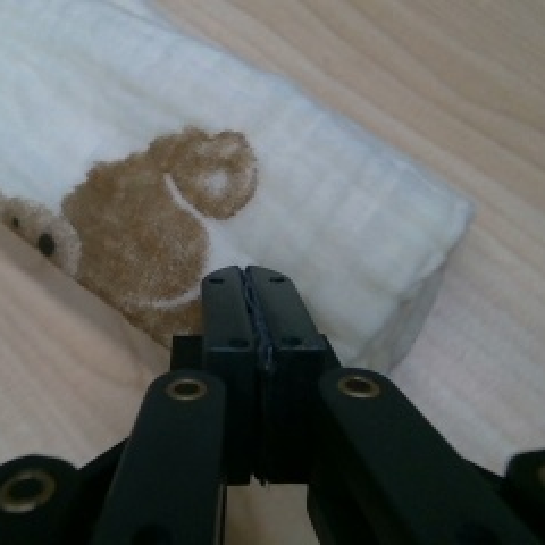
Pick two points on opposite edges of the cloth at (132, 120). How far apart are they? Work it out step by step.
Actual size ≈ 7.1 cm
Endpoints: (47, 255), (185, 37)
Size in pixels = √((185 - 47)² + (255 - 37)²) = 258 px
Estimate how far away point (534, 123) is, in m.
0.14
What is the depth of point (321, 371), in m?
0.07
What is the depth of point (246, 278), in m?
0.10
